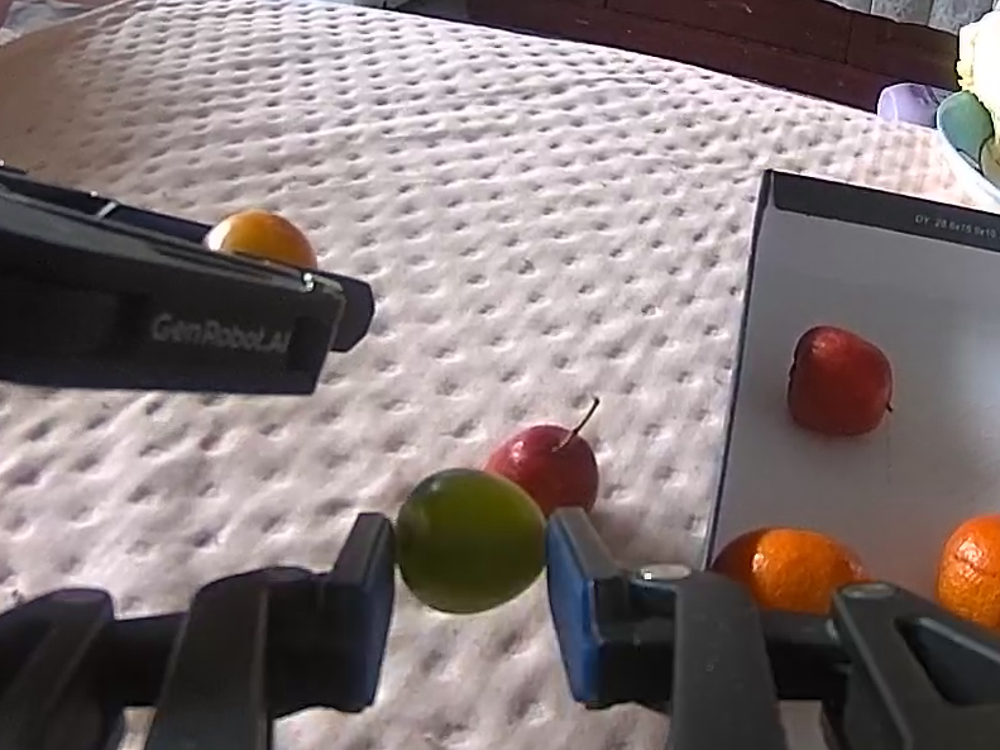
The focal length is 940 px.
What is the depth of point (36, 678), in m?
0.069
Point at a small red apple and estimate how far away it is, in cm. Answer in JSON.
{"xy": [838, 386], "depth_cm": 26.9}
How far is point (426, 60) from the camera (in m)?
0.551
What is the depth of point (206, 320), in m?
0.135
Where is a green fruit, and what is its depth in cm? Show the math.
Location: (473, 534)
Edges: (470, 469), (470, 612)
Span in the image = 612 - 469 = 143 px
True span: about 2.2 cm
Distance = focal length * true span / span in the image = 940 * 2.2 / 143 = 14.5 cm
